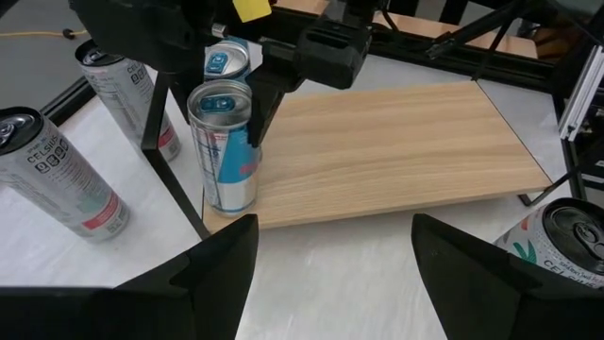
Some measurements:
sensor-to-blue-and-silver can at 219,103 distance (meters) = 0.227
finger alignment to the blue-and-silver can at 219,103 (meters) = 0.074 left; 0.026 up
